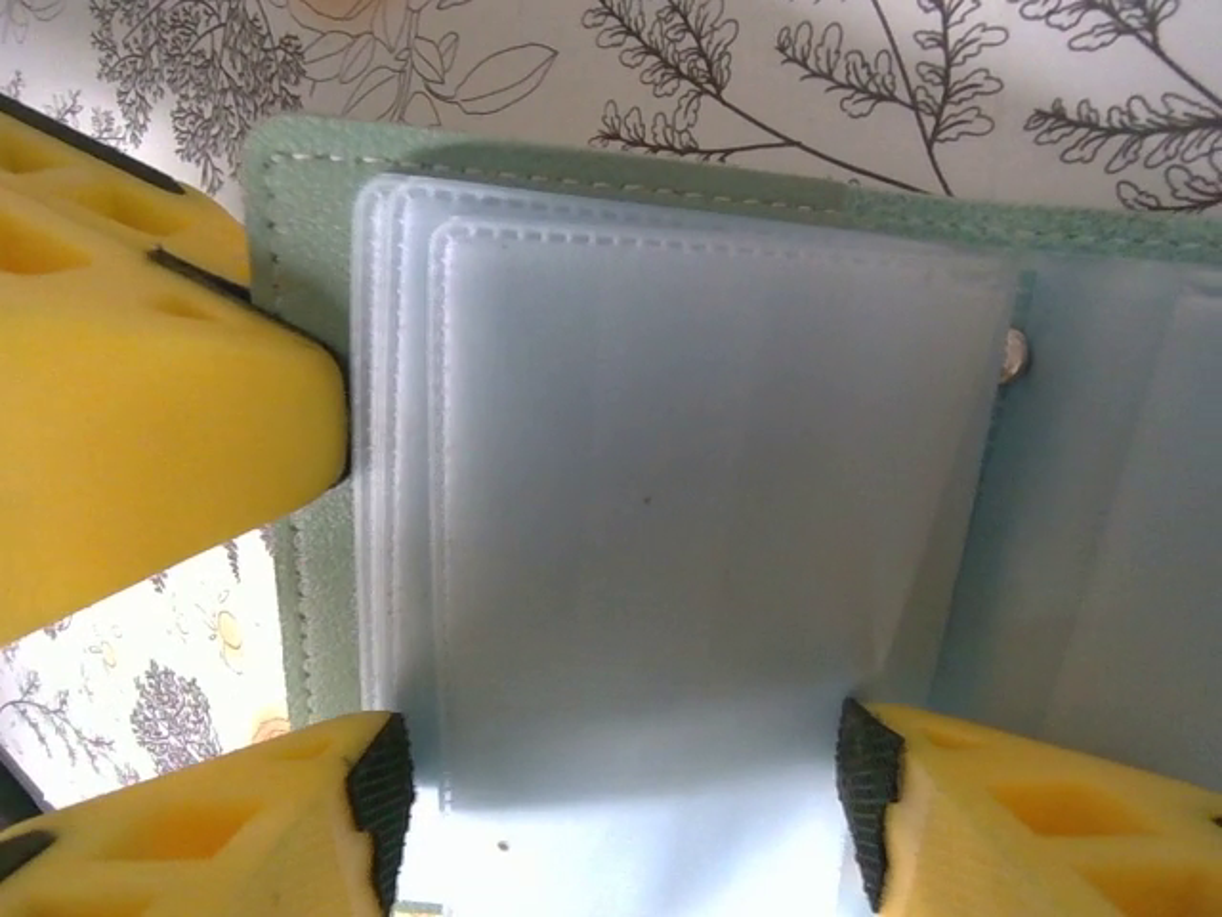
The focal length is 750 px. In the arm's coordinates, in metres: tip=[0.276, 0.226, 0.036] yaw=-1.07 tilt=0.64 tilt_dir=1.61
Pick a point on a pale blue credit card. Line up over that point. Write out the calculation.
Pale blue credit card: at (611, 851)
Spot straight below the gripper: (626, 742)
Offset right in the picture ≈ -0.003 m
Offset up in the picture ≈ -0.016 m
Picture right, in the arm's axes = (cos(yaw), sin(yaw)) = (cos(-1.07), sin(-1.07)) = (0.480, -0.877)
Picture up, in the arm's axes = (-sin(yaw), cos(yaw)) = (0.877, 0.480)
Move = offset right * picture right + offset up * picture up = -0.003 * (0.480, -0.877) + (-0.016) * (0.877, 0.480) = (-0.015, -0.005) m
Goal = tip + move = (0.276, 0.226) + (-0.015, -0.005) = (0.261, 0.221) m
Length of the move = sqrt((-0.015)^2 + (-0.005)^2) = 0.016 m
Lined up before the move (within 0.02 m)? 0.016 < 0.02, so yes
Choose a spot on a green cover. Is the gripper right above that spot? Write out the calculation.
Green cover: at (306, 211)
Spot straight below the gripper: (626, 742)
Offset right in the picture ≈ -0.018 m
Offset up in the picture ≈ 0.062 m
Picture right, in the arm's axes = (cos(yaw), sin(yaw)) = (cos(-1.07), sin(-1.07)) = (0.480, -0.877)
Picture up, in the arm's axes = (-sin(yaw), cos(yaw)) = (0.877, 0.480)
Move = offset right * picture right + offset up * picture up = -0.018 * (0.480, -0.877) + 0.062 * (0.877, 0.480) = (0.046, 0.046) m
Goal = tip + move = (0.276, 0.226) + (0.046, 0.046) = (0.322, 0.272) m
Length of the move = sqrt(0.046^2 + 0.046^2) = 0.065 m
Lined up (within 0.02 m)? 0.065 >= 0.02, so no
